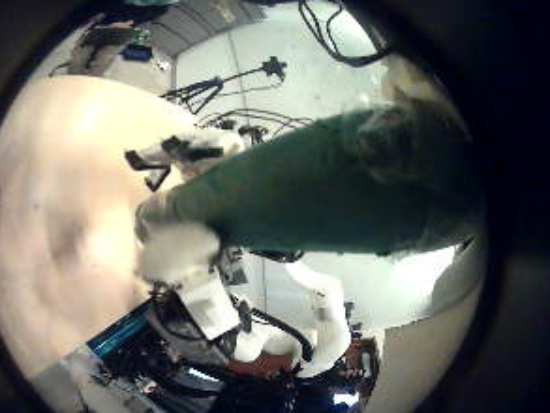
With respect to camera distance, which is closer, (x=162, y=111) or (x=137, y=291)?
(x=137, y=291)

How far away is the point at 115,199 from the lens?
218 mm

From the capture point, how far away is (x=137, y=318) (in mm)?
219

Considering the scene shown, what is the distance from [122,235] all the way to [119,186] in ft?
0.471

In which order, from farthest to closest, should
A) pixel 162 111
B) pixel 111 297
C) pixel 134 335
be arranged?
pixel 162 111 > pixel 134 335 > pixel 111 297

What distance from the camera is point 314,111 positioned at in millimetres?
1029

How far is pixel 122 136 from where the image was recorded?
238mm

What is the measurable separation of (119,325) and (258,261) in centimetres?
112.8

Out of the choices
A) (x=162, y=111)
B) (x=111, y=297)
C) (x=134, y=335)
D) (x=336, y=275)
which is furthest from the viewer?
(x=336, y=275)

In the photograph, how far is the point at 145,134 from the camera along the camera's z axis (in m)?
0.325

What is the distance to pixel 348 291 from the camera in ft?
3.529

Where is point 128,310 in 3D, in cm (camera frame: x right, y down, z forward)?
(-39.5, 29.3, 17.8)

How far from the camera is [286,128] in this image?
40.73 inches

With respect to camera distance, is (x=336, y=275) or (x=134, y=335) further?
(x=336, y=275)

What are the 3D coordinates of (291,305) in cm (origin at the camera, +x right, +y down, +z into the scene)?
(22.2, 94.3, 120.3)

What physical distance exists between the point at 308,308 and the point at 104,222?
1602mm

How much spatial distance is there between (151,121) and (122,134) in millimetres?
142

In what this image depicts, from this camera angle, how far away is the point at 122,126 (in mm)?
234

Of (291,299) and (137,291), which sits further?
(291,299)

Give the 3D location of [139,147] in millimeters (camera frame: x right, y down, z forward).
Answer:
(-413, -221, 305)

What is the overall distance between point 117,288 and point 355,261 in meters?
1.426

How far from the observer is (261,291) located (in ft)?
4.054

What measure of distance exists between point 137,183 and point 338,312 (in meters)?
0.673
